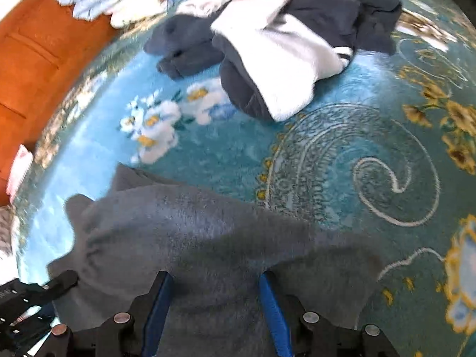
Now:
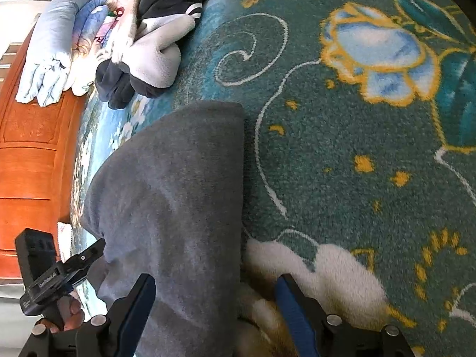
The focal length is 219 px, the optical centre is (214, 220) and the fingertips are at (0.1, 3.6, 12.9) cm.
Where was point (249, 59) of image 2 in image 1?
[397, 194]
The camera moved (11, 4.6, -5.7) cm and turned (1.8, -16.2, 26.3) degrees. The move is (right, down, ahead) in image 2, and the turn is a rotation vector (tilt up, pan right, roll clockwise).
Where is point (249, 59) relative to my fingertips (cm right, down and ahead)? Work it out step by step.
Same point in image 1: (397, 194)
Lens distortion: too large to triangulate
Depth: about 13.5 cm
Right of the camera: about 2.8 cm
Down from the camera: about -12.6 cm
From the fingertips = (right, down, depth) - fingertips = (2.8, -12.6, 13.5) - (0.1, 3.6, 12.9) = (2.7, -16.2, 0.6) cm
Between the fingers? no
